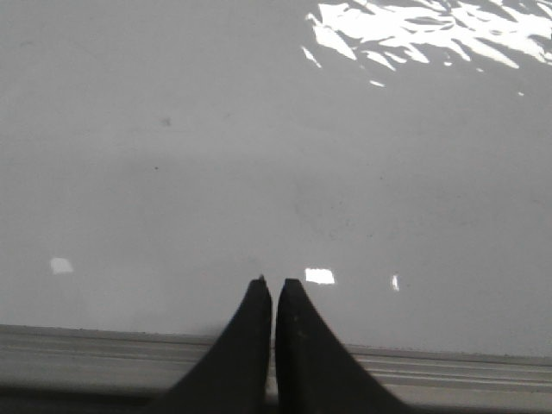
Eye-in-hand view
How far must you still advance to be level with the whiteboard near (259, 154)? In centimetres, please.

6.3 centimetres in the pointing direction.

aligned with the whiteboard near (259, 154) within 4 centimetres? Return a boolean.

True

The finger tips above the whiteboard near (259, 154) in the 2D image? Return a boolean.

False.

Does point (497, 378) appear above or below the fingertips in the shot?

In the shot, point (497, 378) is below the fingertips.

